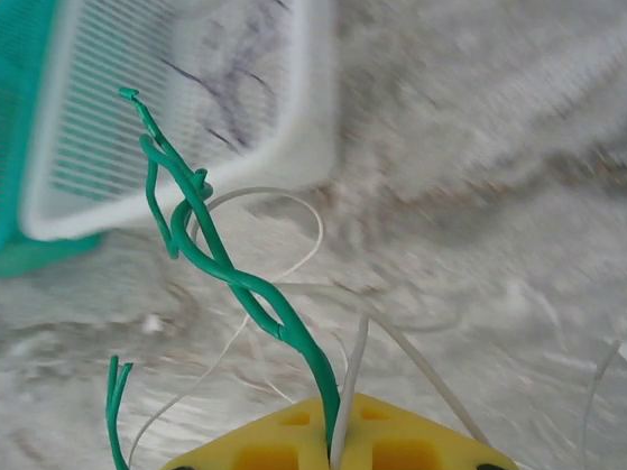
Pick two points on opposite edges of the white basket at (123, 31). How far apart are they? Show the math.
Physical size ≈ 25.1 cm
Opposite edges: (38, 110), (335, 110)
Size in pixels = 335 − 38 = 297 px
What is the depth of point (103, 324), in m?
0.424
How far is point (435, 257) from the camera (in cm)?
26.9
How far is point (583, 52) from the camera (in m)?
0.254
